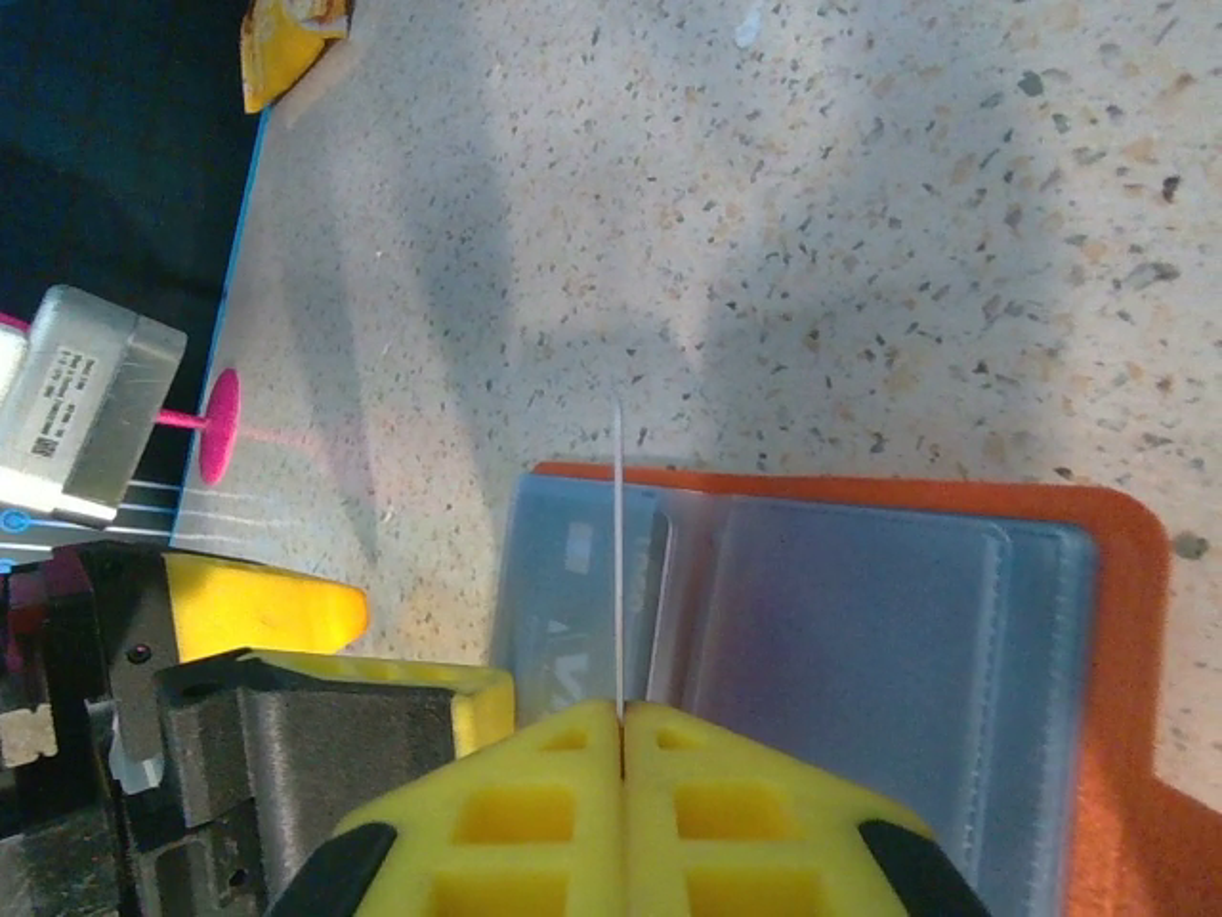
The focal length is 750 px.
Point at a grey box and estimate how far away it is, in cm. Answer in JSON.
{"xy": [119, 354], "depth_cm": 14.0}
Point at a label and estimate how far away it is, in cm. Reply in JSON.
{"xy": [62, 411], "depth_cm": 13.4}
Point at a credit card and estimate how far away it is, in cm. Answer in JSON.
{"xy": [619, 553], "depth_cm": 14.6}
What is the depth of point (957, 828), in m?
0.095
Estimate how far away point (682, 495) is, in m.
0.144
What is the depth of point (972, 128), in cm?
12.3
